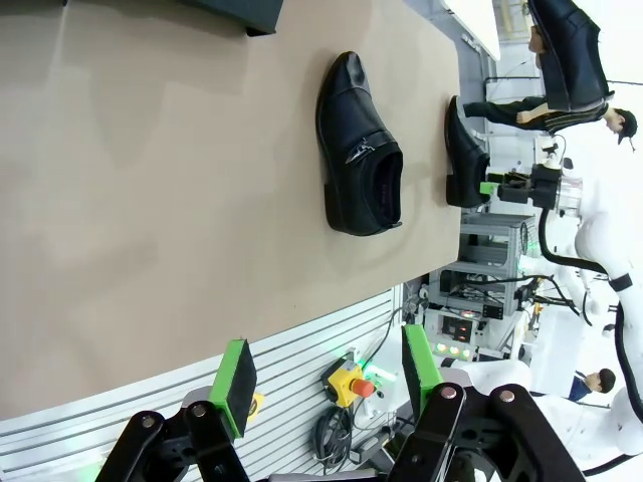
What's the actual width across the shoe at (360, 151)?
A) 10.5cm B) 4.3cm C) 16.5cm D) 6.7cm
A
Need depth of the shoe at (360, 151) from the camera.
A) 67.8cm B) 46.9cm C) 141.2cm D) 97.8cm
B
